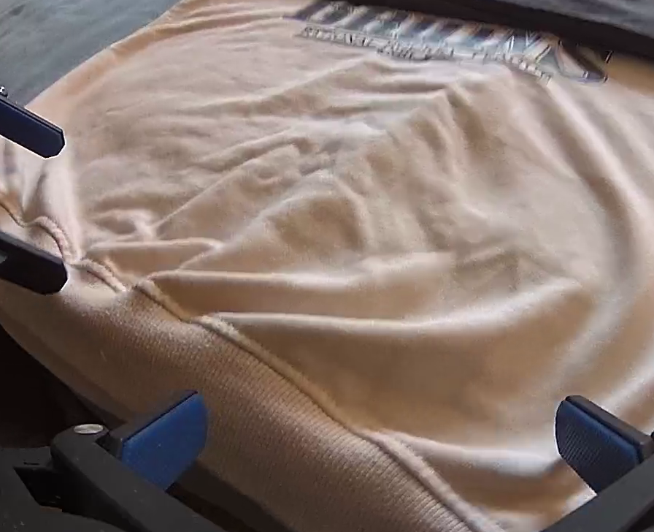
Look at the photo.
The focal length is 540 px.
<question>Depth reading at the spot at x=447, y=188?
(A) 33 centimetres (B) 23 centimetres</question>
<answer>B</answer>
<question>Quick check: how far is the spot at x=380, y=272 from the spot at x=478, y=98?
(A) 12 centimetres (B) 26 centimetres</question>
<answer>A</answer>
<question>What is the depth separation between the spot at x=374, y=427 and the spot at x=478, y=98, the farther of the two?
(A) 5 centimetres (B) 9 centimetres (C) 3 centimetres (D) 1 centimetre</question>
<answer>B</answer>
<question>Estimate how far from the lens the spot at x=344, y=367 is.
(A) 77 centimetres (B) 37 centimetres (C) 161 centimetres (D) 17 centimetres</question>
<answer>D</answer>
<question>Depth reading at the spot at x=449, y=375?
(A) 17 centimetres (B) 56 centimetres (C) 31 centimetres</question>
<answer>A</answer>
